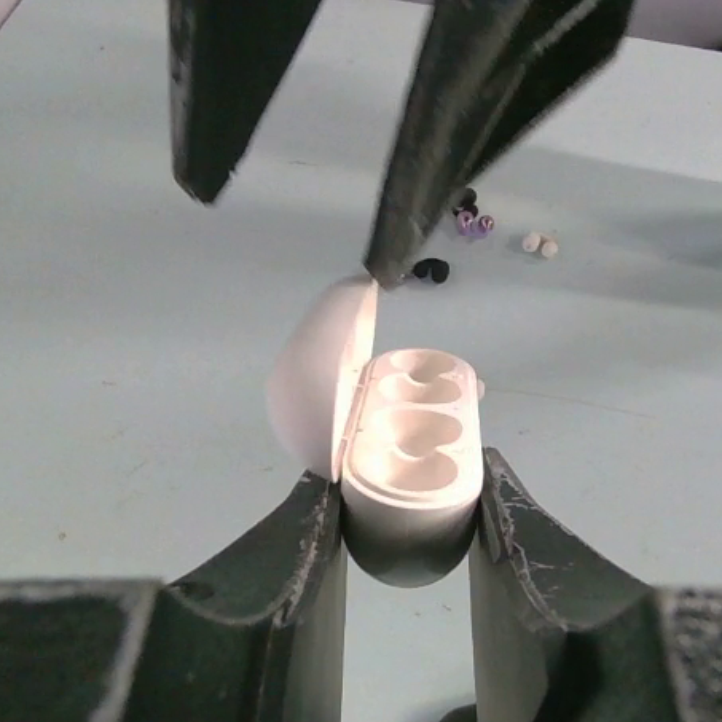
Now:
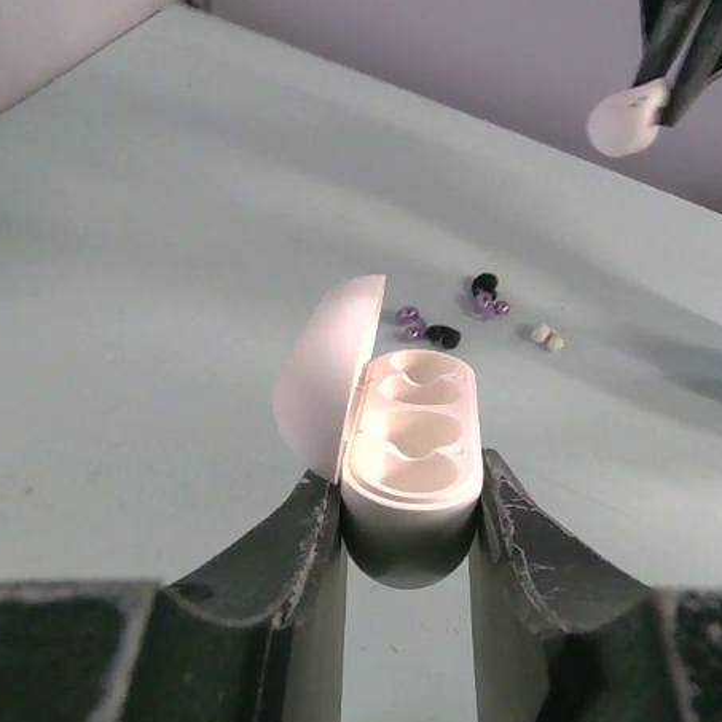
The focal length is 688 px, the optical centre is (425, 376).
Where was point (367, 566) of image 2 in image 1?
on the gripper
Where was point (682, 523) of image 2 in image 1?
[711, 412]
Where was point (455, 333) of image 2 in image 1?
[443, 264]
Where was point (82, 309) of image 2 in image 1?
[60, 335]
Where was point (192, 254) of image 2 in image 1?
[154, 244]
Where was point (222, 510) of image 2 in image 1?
[250, 510]
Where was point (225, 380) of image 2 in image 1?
[221, 374]
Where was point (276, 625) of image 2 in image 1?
on the gripper
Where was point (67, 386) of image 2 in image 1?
[68, 419]
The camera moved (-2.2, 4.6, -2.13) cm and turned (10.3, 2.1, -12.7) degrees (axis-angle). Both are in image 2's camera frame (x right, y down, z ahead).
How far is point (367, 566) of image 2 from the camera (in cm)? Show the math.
In image 1: it moves with the camera, so can't triangulate
Depth by eye ≈ 11.7 cm
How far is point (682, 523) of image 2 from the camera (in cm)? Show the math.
In image 1: (711, 412)
Lens distortion: small
Corrected for the turn = (711, 412) rotated by (-10.3, -2.1, 12.7) degrees = (662, 598)
Parallax in y = 598 - 523 = 75 px
Pixels from centre = 598 - 376 = 222 px
Depth = (focal length × move down - pixels from centre × move ahead) / parallax = (688 × 4.6 - 222 × (-2.13)) / 75 = (3164.8 - (-472.86)) / 75 = 3637.66 / 75 = 48.5 cm
